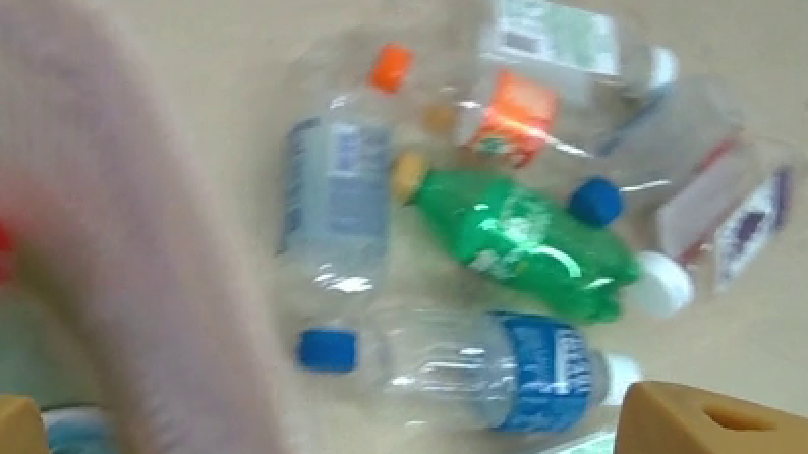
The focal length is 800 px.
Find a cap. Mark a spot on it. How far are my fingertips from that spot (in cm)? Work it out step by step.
Where the fingertips would meet: pixel (324, 422), depth ≈ 9.4 cm
Cap: pixel (662, 292), depth ≈ 48.6 cm
Forward = object depth - fingertip depth = 48.6 - 9.4 = 39.2 cm
Right of the fingertips ≈ 21.2 cm
Down from the fingertips ≈ 6.4 cm
Total distance = sqrt(forward^2 + right^2 + down^2) = sqrt(39.2^2 + 21.2^2 + 6.4^2) = 45.0 cm
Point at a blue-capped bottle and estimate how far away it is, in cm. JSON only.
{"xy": [458, 371], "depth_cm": 41.7}
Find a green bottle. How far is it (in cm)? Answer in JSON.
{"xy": [509, 231], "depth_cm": 45.7}
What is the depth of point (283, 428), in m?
0.141
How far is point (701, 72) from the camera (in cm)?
64.1
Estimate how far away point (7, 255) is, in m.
0.291
